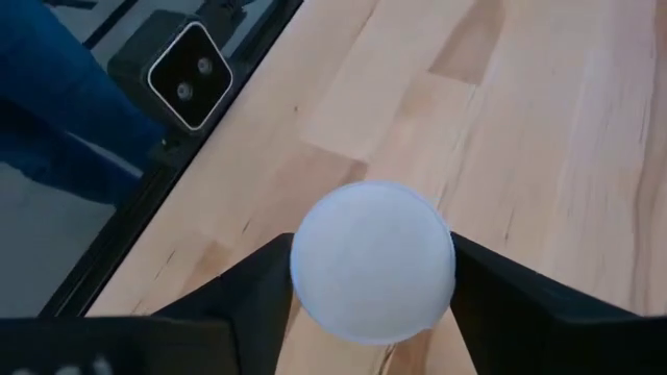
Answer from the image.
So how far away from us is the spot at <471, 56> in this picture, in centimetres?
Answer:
19.8 centimetres
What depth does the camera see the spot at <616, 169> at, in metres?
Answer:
0.161 metres
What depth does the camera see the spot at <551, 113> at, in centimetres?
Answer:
17.7 centimetres
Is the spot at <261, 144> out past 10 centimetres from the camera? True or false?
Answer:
true
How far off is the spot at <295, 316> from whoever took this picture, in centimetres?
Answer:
14.8 centimetres
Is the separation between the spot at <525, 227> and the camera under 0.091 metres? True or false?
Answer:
false
